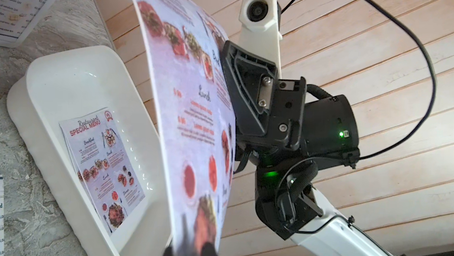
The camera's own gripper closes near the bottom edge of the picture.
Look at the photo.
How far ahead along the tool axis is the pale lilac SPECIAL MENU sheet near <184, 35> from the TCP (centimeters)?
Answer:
Around 6.1 centimeters to go.
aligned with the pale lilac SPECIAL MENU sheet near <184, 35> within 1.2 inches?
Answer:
No.
